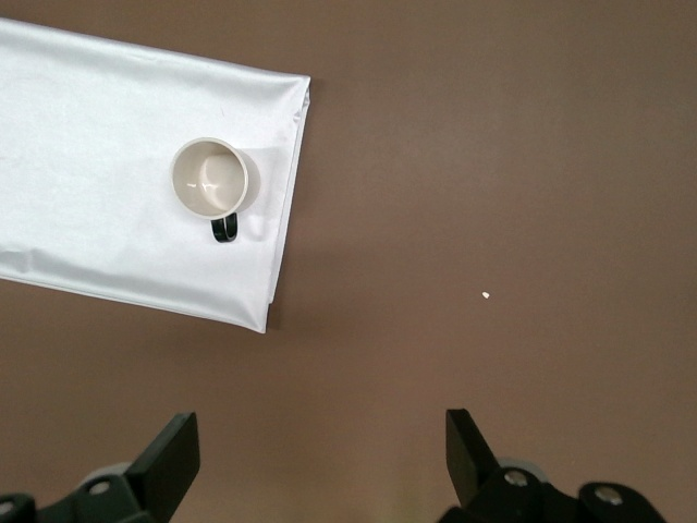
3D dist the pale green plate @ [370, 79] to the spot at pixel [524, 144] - no pale green plate in this image
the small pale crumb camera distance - 0.59 meters
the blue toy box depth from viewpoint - not found
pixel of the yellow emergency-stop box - not in frame
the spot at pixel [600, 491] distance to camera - 0.10 meters
